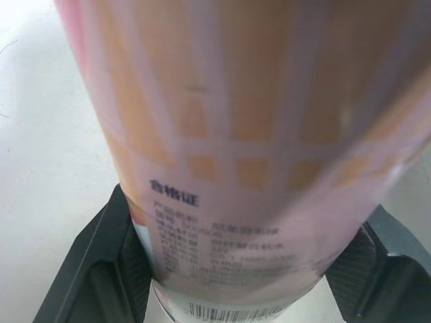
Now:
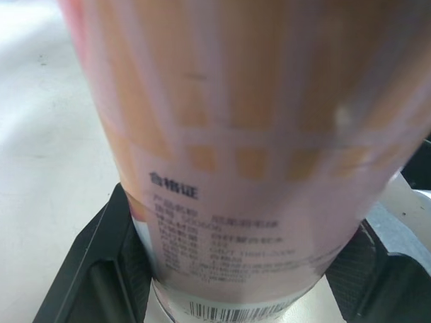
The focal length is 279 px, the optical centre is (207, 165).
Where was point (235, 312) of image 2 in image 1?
moved
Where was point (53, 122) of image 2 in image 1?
out of view
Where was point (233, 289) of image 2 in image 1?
moved
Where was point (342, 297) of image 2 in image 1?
on the gripper
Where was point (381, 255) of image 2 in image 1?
on the gripper
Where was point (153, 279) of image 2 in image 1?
on the gripper
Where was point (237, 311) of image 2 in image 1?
moved
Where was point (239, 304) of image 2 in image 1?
moved
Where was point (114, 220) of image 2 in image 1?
on the gripper
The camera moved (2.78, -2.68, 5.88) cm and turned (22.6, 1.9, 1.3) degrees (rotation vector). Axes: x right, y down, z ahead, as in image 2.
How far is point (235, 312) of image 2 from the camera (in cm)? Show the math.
In image 1: it moved, so can't triangulate
Depth: about 6.4 cm
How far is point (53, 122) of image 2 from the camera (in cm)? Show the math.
In image 1: out of view, so can't triangulate
Depth: about 16.9 cm
